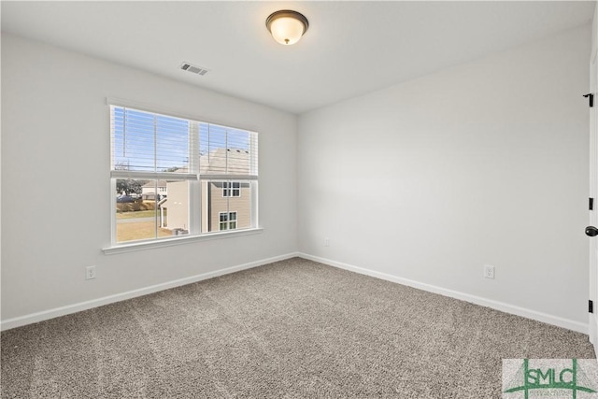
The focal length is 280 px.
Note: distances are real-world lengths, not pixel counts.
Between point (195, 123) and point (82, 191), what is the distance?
1476 mm

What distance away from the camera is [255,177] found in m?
4.26

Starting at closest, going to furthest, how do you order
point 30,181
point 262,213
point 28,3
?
point 28,3 < point 30,181 < point 262,213

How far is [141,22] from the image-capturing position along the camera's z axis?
2229 mm

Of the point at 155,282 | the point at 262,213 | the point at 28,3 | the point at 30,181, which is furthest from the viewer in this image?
the point at 262,213

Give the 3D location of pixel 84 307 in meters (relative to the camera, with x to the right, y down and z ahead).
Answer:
(-2.11, 1.07, 2.72)

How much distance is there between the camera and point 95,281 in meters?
2.80

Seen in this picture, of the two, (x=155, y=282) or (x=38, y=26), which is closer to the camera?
(x=38, y=26)

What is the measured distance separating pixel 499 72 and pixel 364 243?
2443 mm

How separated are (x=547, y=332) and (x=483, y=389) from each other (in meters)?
1.17

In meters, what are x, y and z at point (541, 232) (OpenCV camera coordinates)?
(2.19, 0.30, 2.49)

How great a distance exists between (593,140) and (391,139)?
1829 millimetres

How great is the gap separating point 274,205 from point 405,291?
2.32 meters

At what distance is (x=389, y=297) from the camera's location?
3.05m

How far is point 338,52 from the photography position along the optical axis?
2688 millimetres

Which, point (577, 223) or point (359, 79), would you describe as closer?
point (577, 223)

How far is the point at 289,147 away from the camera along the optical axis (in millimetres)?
4723

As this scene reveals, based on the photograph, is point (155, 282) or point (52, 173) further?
point (155, 282)

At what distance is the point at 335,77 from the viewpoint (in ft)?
10.7

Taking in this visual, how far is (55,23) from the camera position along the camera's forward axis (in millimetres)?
2236

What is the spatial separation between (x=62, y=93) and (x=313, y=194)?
10.9ft

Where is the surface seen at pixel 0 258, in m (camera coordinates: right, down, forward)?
(-2.50, 0.49, 2.31)

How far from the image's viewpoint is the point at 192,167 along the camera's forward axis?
3.57m
